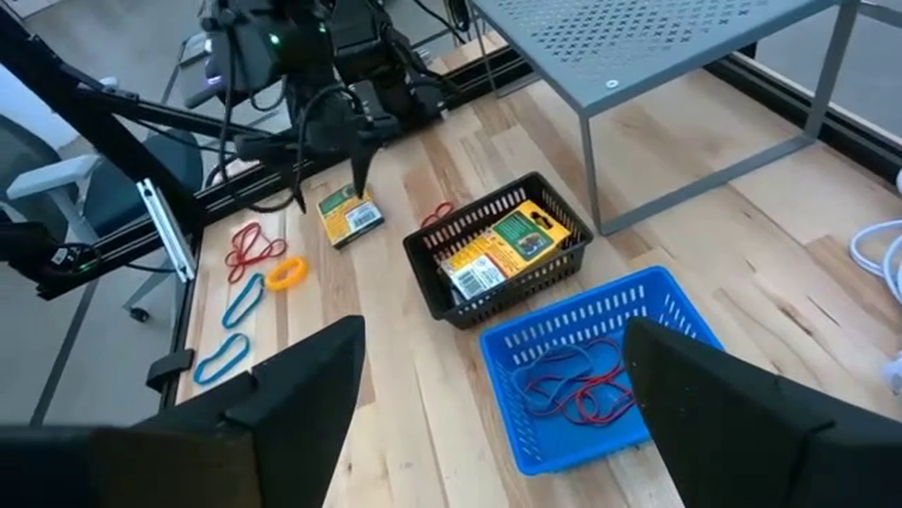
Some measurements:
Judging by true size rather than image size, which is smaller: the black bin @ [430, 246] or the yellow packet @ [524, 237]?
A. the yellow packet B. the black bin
A

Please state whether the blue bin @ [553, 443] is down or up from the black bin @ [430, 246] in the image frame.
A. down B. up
A

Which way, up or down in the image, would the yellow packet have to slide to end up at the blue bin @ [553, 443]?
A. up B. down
B

